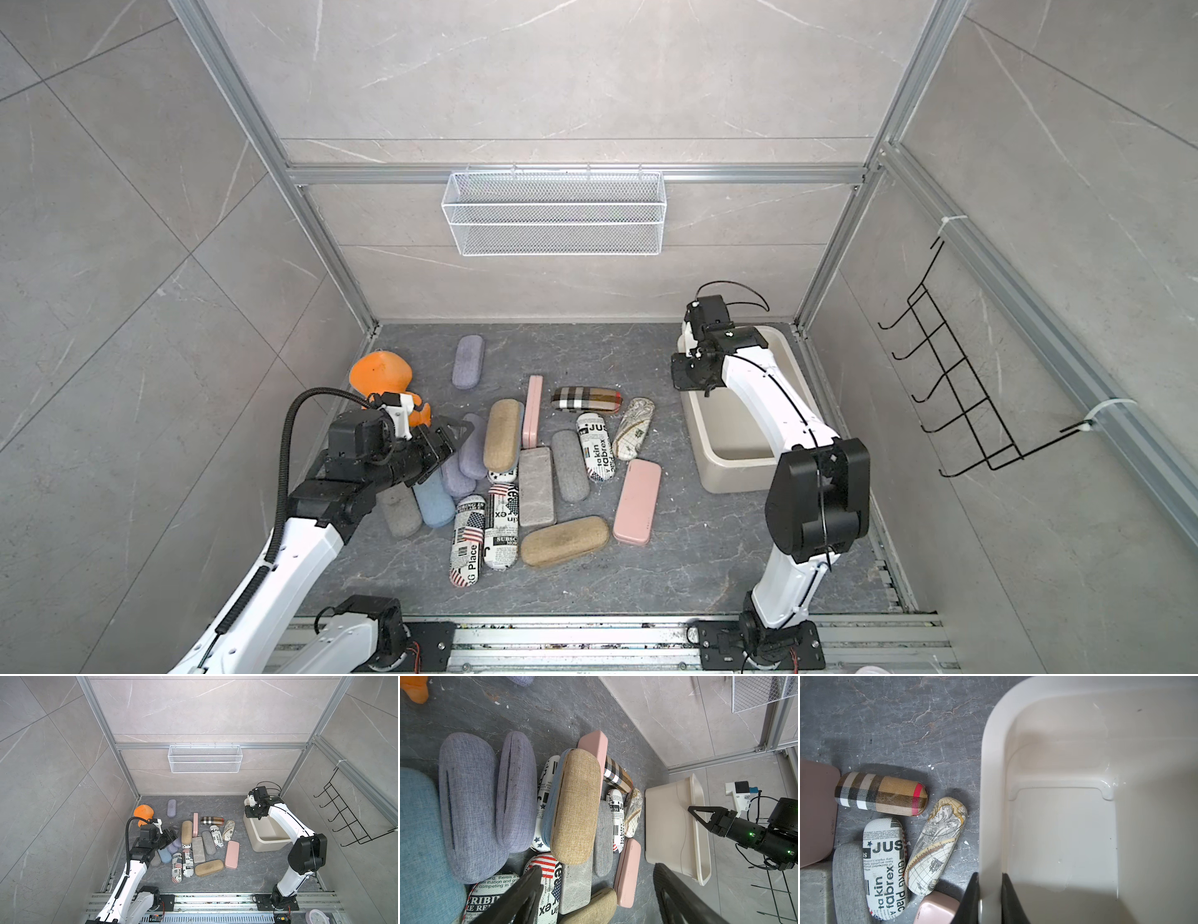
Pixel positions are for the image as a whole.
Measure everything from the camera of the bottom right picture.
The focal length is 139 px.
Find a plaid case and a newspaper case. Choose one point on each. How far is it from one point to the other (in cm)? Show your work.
Plaid case: pixel (879, 793), depth: about 22.6 cm
Newspaper case: pixel (884, 869), depth: about 22.6 cm
Offset across the image: about 11.5 cm
Depth offset = 22.6 - 22.6 = 0.0 cm
Total distance = sqrt(offset across the image^2 + depth offset^2) = sqrt(11.5^2 + 0.0^2) = 11.5 cm
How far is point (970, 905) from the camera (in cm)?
6.5
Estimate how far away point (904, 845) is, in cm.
25.0
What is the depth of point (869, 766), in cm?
26.8
